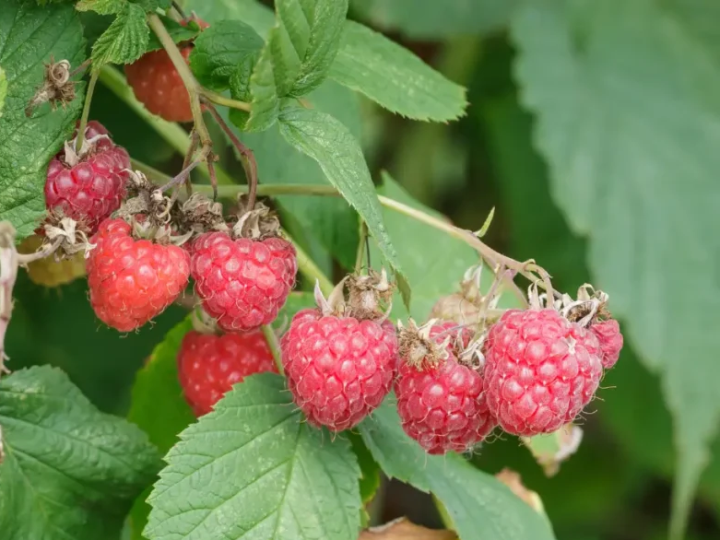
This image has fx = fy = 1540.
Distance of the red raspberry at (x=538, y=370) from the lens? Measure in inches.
About 9.1 inches

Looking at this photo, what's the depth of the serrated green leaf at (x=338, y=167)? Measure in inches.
About 9.3 inches

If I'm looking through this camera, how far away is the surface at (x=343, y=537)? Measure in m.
About 0.253 meters

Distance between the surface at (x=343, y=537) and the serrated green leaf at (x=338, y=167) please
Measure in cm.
About 6.2 centimeters

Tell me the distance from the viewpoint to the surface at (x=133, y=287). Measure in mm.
About 232 millimeters

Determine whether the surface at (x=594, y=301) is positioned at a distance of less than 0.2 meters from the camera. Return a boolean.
False

